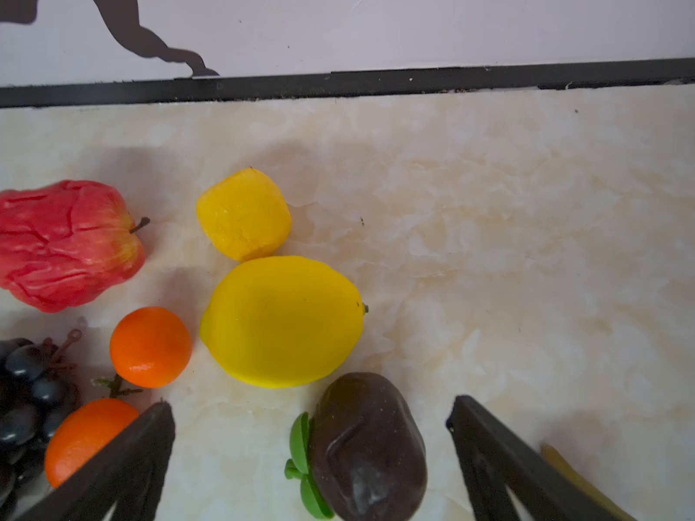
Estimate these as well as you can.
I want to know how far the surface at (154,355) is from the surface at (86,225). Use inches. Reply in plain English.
Somewhere around 2.9 inches.

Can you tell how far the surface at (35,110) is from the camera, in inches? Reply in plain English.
Approximately 8.2 inches.

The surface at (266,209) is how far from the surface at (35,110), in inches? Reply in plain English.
I get 9.3 inches.

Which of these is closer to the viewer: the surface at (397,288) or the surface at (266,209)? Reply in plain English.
Going with the surface at (266,209).

